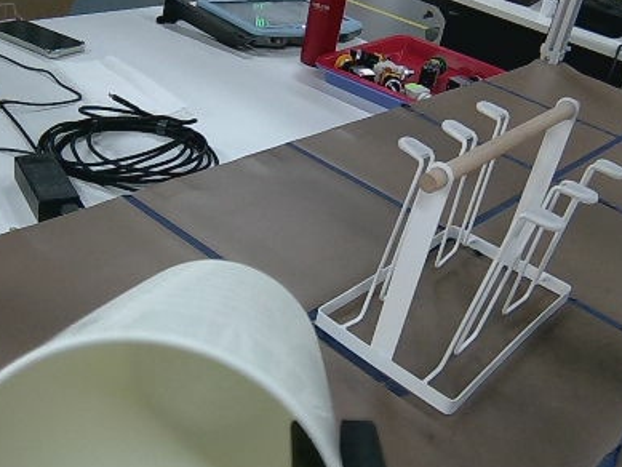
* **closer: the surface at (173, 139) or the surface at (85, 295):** The surface at (85, 295).
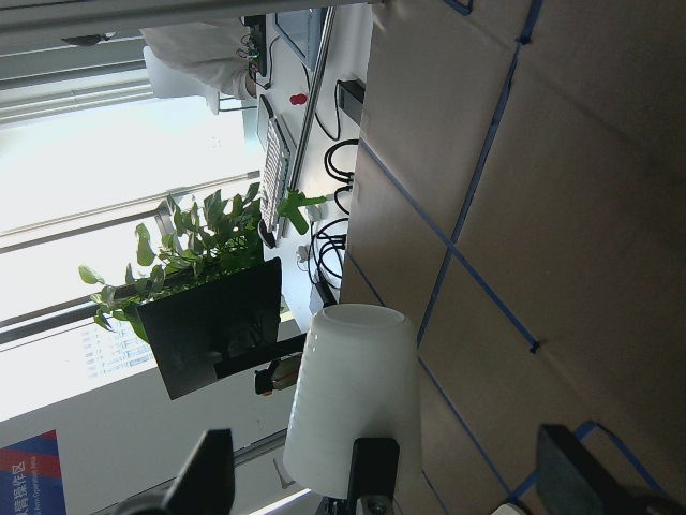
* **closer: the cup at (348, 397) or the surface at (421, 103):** The cup at (348, 397).
